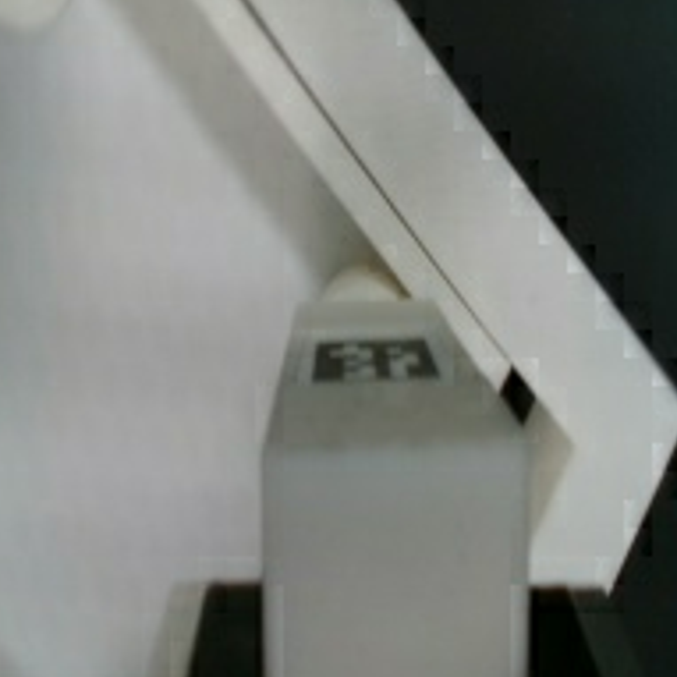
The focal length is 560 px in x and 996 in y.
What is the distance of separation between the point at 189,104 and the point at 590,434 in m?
0.115

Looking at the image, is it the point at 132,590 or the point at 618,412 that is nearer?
the point at 618,412

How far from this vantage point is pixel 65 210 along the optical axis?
0.524 ft

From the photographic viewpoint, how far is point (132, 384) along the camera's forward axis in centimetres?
16.4

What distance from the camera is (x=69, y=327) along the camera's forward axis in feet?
0.535

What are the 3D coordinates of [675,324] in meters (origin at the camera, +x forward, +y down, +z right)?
(0.159, -0.002, 0.096)

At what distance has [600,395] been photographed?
13.4cm

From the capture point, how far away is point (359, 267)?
0.510 ft

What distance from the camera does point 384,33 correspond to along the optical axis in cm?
12.7

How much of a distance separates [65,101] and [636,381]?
0.155 meters

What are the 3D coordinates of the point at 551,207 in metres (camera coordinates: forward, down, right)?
(0.157, -0.021, 0.060)

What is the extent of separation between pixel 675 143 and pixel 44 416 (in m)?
0.185

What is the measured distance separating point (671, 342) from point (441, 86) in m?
0.085

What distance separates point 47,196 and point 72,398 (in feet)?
0.109

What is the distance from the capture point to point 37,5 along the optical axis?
0.470 feet

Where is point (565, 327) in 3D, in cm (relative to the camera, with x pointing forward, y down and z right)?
(13.3, -0.1, 5.4)

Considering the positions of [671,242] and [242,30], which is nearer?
[242,30]

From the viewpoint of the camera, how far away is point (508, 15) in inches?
6.02

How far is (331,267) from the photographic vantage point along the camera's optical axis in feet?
0.522

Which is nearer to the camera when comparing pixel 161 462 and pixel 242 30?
pixel 242 30

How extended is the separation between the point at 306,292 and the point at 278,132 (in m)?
0.026
